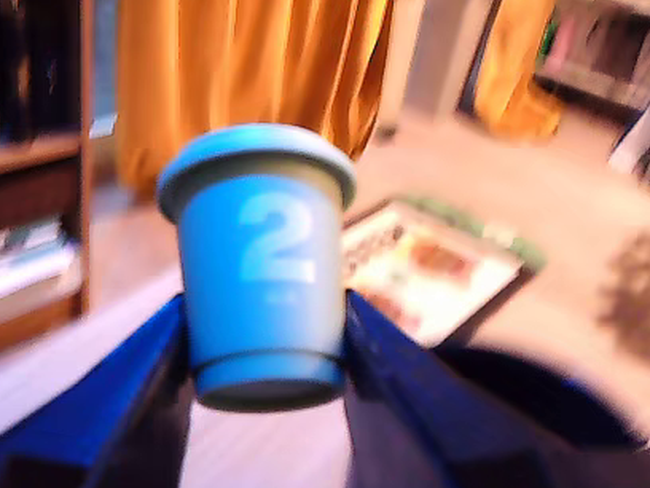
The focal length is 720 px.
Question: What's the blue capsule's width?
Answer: Somewhere near 26 millimeters.

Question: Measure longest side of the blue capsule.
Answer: About 47 millimeters.

